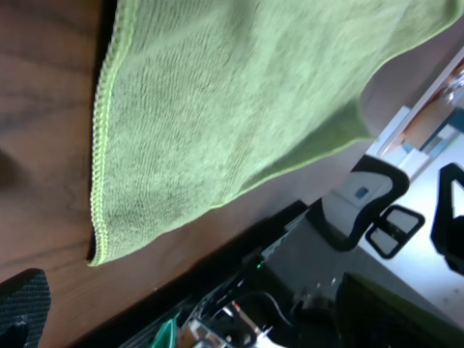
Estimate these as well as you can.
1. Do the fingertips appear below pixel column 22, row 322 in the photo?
no
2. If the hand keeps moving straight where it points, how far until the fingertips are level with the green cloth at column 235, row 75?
8.5 cm
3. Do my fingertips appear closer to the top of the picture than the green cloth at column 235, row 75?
no
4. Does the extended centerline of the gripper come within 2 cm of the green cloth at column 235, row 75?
no
